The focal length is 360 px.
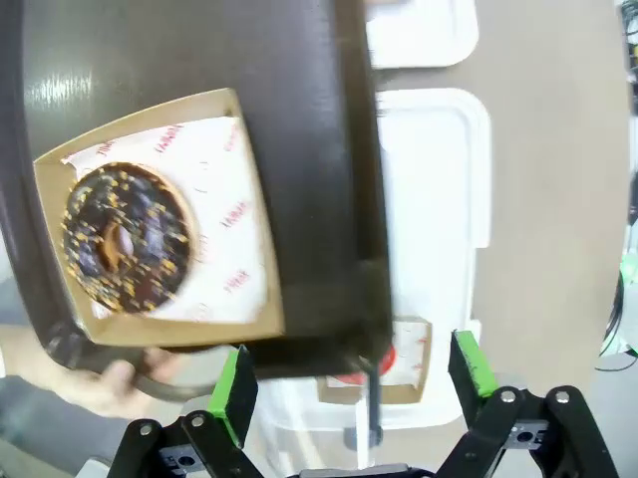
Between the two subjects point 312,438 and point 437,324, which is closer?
point 437,324

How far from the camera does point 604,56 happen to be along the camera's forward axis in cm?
31.9

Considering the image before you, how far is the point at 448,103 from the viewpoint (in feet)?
1.14

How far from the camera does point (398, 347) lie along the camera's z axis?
457mm

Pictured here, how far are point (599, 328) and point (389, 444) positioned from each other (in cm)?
39.1

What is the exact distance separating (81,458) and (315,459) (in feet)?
9.35

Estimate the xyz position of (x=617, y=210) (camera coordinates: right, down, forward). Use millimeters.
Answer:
(418, -47, 380)

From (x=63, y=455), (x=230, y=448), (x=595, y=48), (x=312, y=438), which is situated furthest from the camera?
(x=63, y=455)

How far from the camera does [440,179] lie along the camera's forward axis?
0.39 m

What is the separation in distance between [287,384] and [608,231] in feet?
1.68

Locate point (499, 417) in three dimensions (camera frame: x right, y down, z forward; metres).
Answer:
(0.050, 0.048, 0.083)

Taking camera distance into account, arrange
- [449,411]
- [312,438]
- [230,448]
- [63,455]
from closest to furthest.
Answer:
[230,448]
[449,411]
[312,438]
[63,455]

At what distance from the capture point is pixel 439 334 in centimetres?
45.0

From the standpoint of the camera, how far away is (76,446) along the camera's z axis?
2.07 meters

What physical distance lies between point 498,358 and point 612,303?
21.0 centimetres

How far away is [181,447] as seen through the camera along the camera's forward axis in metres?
0.09

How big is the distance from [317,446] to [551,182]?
52.7 cm

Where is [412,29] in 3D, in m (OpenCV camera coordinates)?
(0.102, -0.233, 0.336)

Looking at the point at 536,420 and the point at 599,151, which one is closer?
the point at 536,420

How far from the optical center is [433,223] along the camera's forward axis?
40.7cm

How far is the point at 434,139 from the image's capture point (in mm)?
376

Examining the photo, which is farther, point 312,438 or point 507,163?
point 312,438

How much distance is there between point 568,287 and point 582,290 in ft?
0.10
